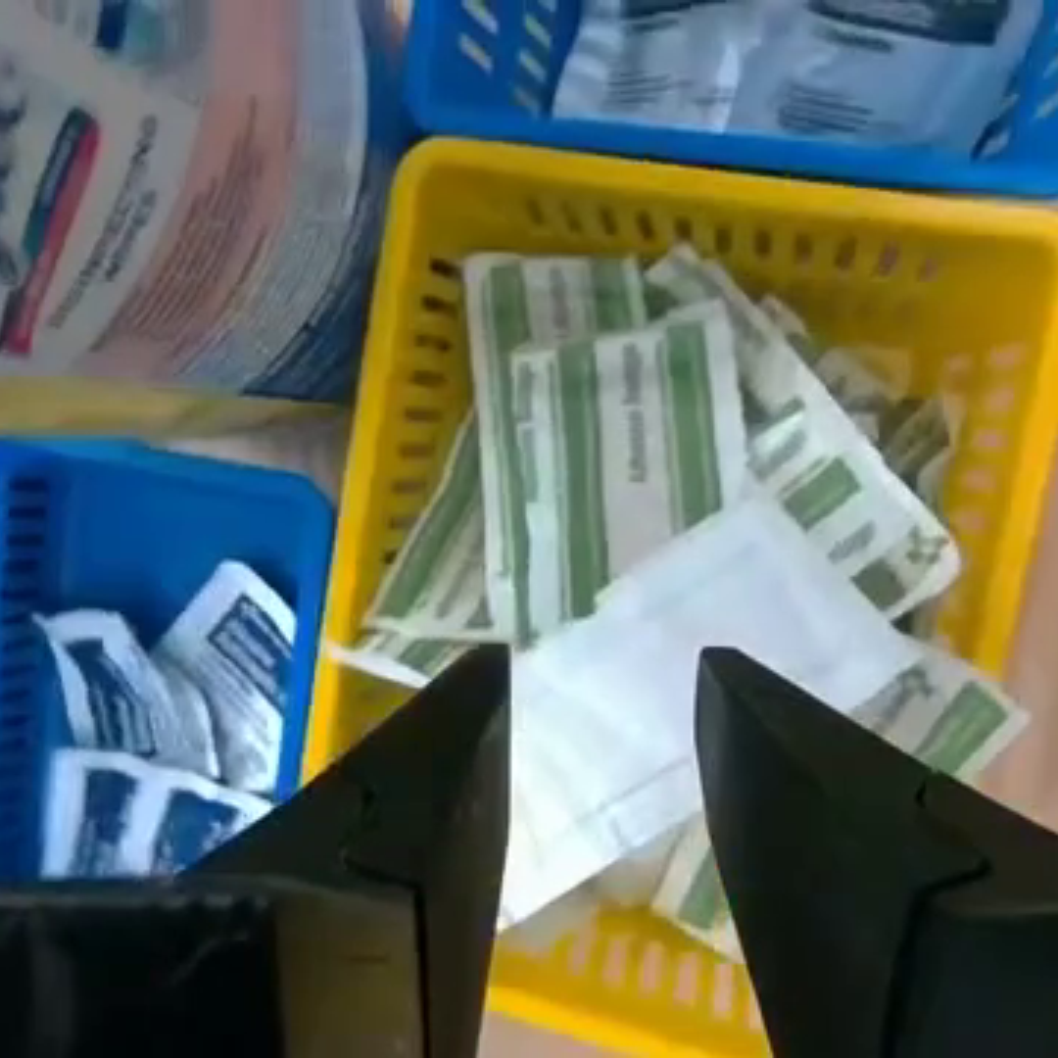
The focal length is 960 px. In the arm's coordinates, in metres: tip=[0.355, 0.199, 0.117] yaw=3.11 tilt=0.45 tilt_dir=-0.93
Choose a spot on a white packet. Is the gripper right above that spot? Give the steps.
White packet: at (615, 677)
Going straight down, the gripper lands at: (681, 655)
Gap right in the picture: about -0.011 m
Gap up in the picture: about -0.004 m
Picture right, in the arm's axes = (cos(yaw), sin(yaw)) = (cos(3.11), sin(3.11)) = (-1.000, 0.032)
Picture up, in the arm's axes = (-sin(yaw), cos(yaw)) = (-0.032, -1.000)
Move = gap right * picture right + gap up * picture up = -0.011 * (-1.000, 0.032) + (-0.004) * (-0.032, -1.000) = (0.011, 0.004) m
Goal = tip + move = (0.355, 0.199) + (0.011, 0.004) = (0.366, 0.203) m
Length of the move = sqrt(0.011^2 + 0.004^2) = 0.012 m
Lined up (within 0.02 m)? 0.012 < 0.02, so yes
